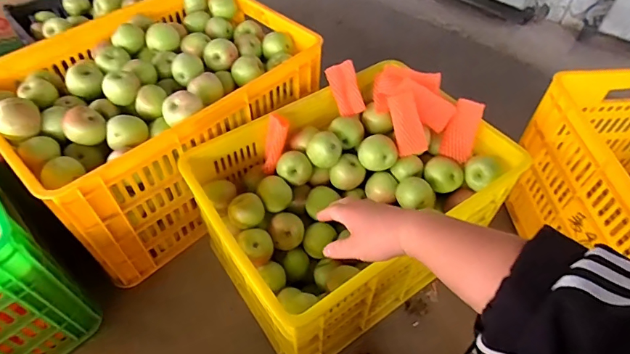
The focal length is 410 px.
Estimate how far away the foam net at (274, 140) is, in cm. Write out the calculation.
Opposite edges: (279, 114), (270, 174)
Actual size ~ 11.8 cm
Apparent size = sqrt((279 - 270)**2 + (174 - 114)**2) = 61 px
Distance = focal length * actual size / apparent size = 410 * 11.8 / 61 = 79.3 cm
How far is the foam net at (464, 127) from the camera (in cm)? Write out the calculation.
Opposite edges: (469, 100), (452, 159)
Actual size ~ 11.8 cm
Apparent size = sqrt((469 - 452)**2 + (159 - 100)**2) = 61 px
Distance = focal length * actual size / apparent size = 410 * 11.8 / 61 = 79.3 cm
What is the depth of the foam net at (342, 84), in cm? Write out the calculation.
Opposite edges: (337, 64), (354, 115)
Actual size ~ 11.2 cm
Apparent size = sqrt((354 - 337)**2 + (115 - 64)**2) = 54 px
Distance = focal length * actual size / apparent size = 410 * 11.2 / 54 = 85.0 cm
